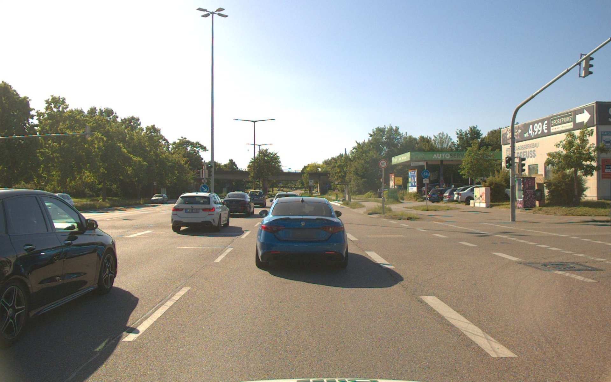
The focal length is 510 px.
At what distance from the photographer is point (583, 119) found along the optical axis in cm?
3454

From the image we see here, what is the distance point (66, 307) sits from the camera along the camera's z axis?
678 centimetres

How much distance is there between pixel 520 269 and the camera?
35.0 ft

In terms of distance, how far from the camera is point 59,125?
2290 inches

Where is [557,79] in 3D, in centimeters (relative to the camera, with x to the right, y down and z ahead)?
(1075, -450, 2236)

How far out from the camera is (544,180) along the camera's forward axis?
33.2 meters

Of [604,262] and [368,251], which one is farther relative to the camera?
[368,251]

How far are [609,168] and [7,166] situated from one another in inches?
1881

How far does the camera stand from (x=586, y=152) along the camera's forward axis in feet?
98.1

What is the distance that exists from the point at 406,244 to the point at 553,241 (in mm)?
4709

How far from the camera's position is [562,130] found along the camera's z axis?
37037mm

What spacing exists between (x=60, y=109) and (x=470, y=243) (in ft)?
187

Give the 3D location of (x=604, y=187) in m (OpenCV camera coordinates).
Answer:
(18.87, -0.01, 32.94)

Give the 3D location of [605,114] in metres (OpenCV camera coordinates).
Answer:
(18.87, -4.50, 32.90)

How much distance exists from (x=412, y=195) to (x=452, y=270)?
53.2 m

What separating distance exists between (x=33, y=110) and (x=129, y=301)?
49885mm

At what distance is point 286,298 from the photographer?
7.52 metres

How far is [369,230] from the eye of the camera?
68.1 feet

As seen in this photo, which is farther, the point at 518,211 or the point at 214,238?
the point at 518,211

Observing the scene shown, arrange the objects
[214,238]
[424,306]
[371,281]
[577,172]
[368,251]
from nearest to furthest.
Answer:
[424,306] → [371,281] → [368,251] → [214,238] → [577,172]

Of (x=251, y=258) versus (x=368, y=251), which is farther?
(x=368, y=251)

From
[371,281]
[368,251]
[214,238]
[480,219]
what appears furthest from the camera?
[480,219]

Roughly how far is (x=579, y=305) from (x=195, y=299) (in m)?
5.38
